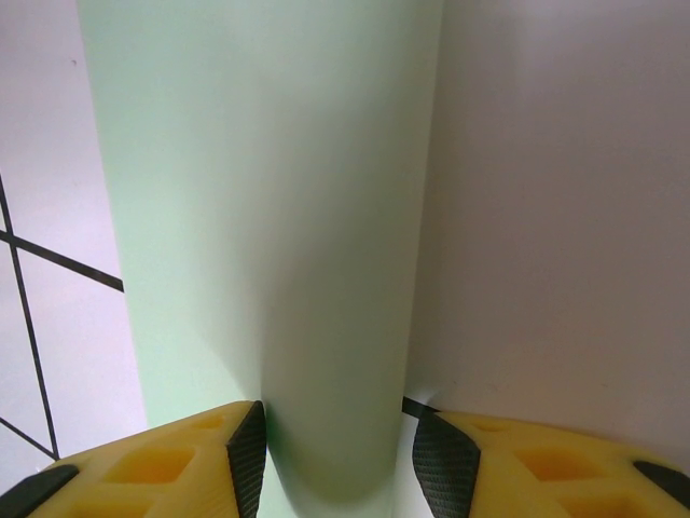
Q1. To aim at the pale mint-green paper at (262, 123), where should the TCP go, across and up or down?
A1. left 1.7 centimeters / up 6.1 centimeters

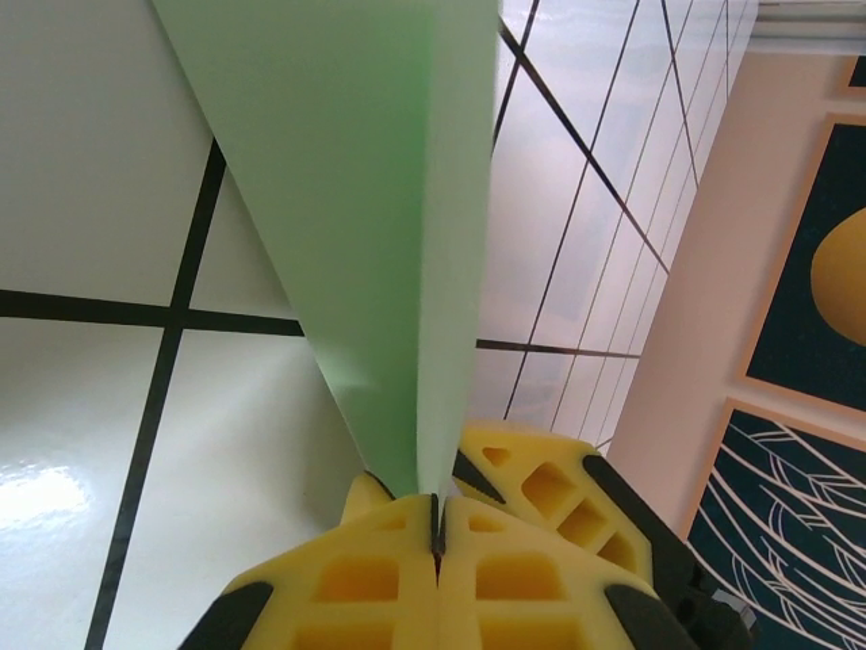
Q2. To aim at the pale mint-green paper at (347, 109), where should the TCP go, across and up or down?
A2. left 2.0 centimeters / up 6.3 centimeters

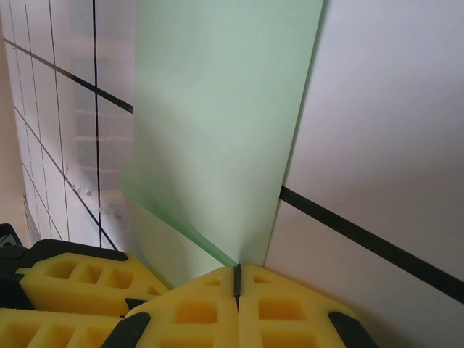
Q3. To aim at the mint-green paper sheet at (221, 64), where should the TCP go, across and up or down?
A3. left 0.5 centimeters / up 6.4 centimeters

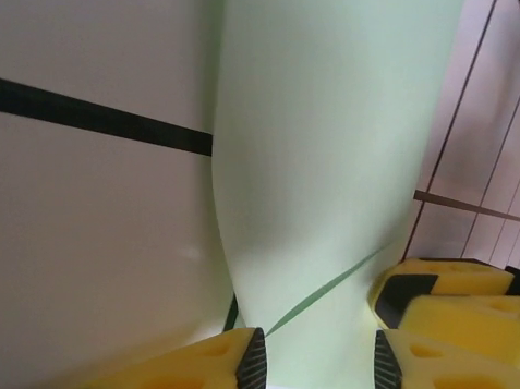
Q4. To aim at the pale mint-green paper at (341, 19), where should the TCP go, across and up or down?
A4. right 0.5 centimeters / up 6.4 centimeters

